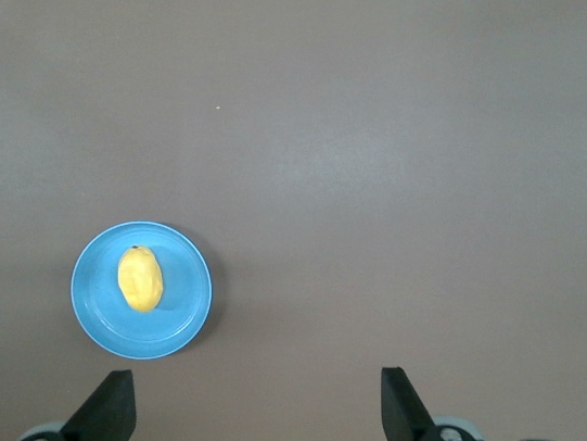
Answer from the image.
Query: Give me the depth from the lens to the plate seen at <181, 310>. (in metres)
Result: 0.609 metres.
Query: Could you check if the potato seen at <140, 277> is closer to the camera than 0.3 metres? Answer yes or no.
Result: No.
